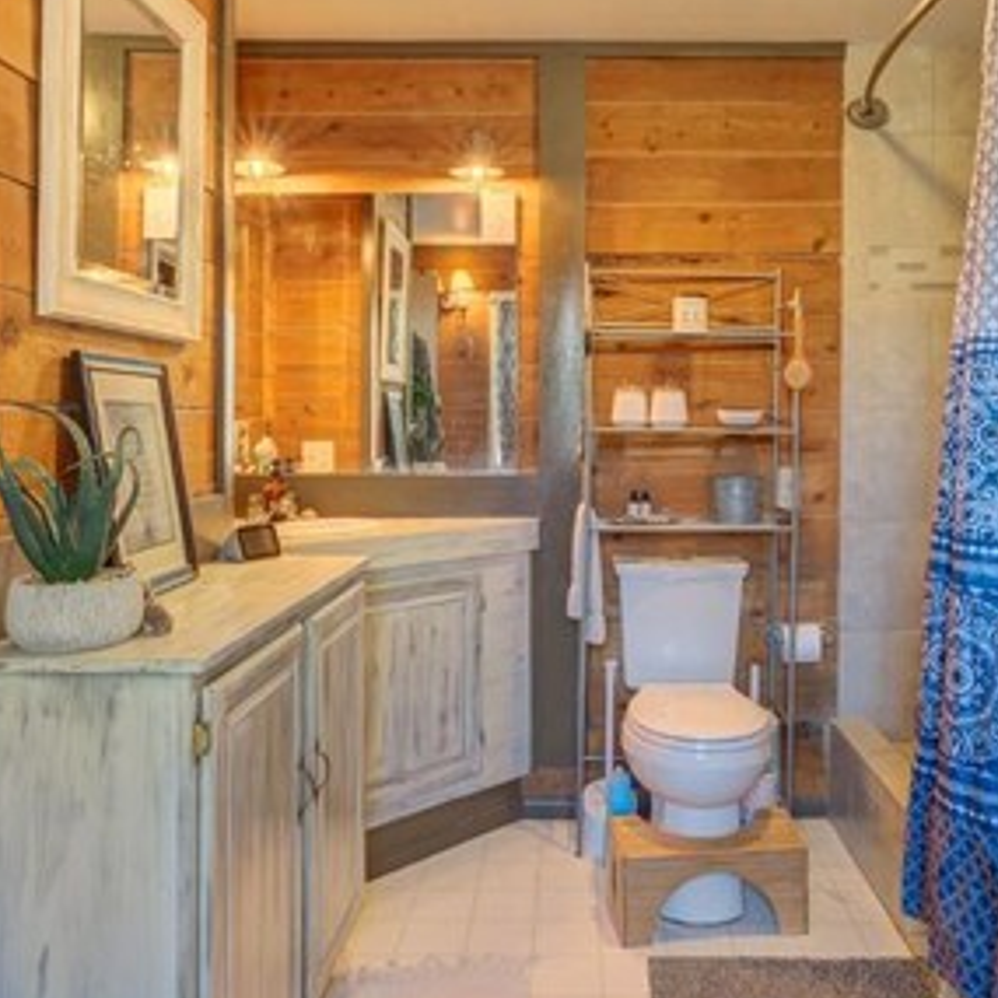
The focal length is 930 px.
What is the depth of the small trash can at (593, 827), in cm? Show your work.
Edges: (597, 779), (594, 864)
Actual size ≈ 24.4 cm
Size in pixels = √((597 − 594)² + (864 − 779)²) = 85 px
Depth = focal length × actual size / size in pixels = 930 × 24.4 / 85 = 267.0 cm
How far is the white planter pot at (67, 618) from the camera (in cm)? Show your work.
Edges: (3, 618), (146, 608)
Actual size ≈ 19.9 cm
Size in pixels = √((146 − 3)² + (618 − 608)²) = 143 px
Depth = focal length × actual size / size in pixels = 930 × 19.9 / 143 = 129.4 cm
